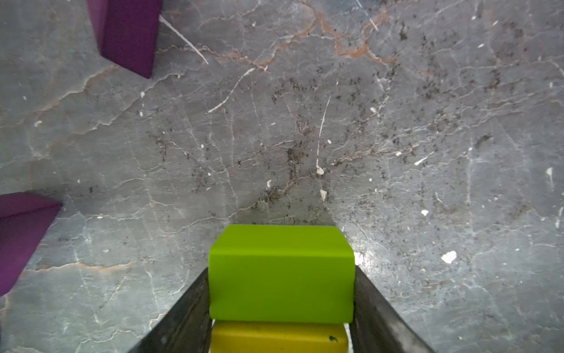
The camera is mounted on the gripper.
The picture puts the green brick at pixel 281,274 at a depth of 79 mm.
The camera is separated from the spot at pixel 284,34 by 101 mm.
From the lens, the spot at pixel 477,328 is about 109 mm away.
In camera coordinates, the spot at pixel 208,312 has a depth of 81 mm.
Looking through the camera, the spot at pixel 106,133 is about 107 mm away.
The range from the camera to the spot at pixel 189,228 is 110 mm.
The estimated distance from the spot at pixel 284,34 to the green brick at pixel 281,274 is 106 mm.
